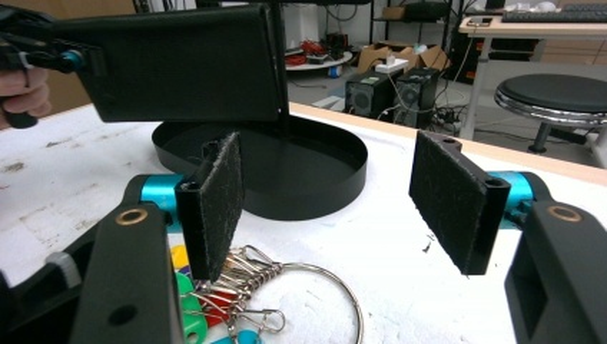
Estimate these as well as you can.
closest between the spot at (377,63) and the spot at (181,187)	the spot at (181,187)
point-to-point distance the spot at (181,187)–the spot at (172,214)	1.2 centimetres
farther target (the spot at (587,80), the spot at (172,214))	the spot at (587,80)
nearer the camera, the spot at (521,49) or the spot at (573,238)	the spot at (573,238)
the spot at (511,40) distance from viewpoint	207.5 centimetres
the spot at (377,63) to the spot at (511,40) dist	105.3 centimetres
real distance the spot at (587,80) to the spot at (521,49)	140.9 centimetres
